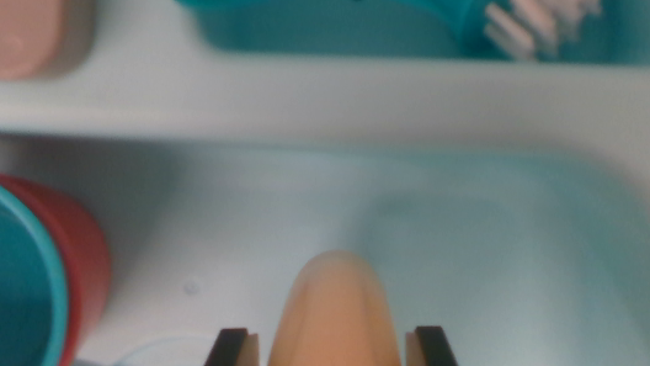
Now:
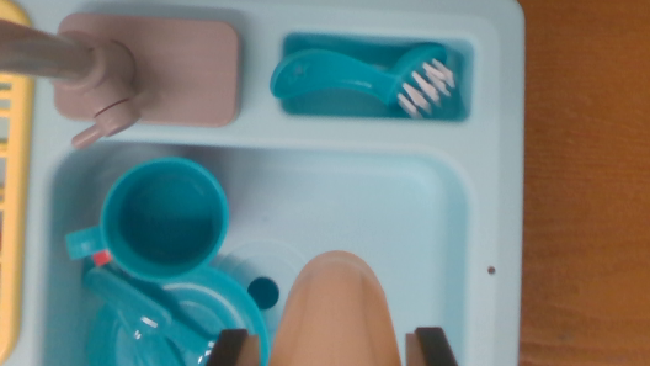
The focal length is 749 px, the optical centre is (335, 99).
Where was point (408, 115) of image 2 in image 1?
[510, 56]
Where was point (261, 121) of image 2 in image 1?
[144, 68]
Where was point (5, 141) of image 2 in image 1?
out of view
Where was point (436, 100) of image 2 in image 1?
[576, 19]
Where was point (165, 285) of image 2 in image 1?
out of view
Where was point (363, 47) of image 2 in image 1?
out of view
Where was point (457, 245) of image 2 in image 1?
[626, 364]
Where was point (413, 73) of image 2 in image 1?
out of view
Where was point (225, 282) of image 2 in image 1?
out of view
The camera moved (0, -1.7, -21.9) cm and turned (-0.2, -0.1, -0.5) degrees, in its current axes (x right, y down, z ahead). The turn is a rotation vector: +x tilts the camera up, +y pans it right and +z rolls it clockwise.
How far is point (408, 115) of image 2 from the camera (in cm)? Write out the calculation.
Same point in image 1: (510, 56)
Lens distortion: small
Without the rotation = (510, 56) rotated by (0.2, 0.1, 0.5) degrees = (512, 55)
Parallax in x = 512 - 408 = 104 px
Pixels from centre = 512 - 335 = 177 px
Depth = (focal length * move right - pixels from centre * move ahead) / parallax = (749 * 0 - 177 * (-21.9)) / 104 = (0 - (-3876.3)) / 104 = 3876.3 / 104 = 37.3 cm
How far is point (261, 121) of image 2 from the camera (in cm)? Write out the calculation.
Same point in image 1: (144, 68)
Lens distortion: small
Without the rotation = (144, 68) rotated by (0.2, 0.1, 0.5) degrees = (146, 64)
Parallax in x = 146 - 261 = -115 px
Pixels from centre = 146 - 335 = -189 px
Depth = (focal length * move right - pixels from centre * move ahead) / parallax = (749 * 0 - (-189) * (-21.9)) / (-115) = (0 - 4139.1) / (-115) = -4139.1 / (-115) = 36.0 cm
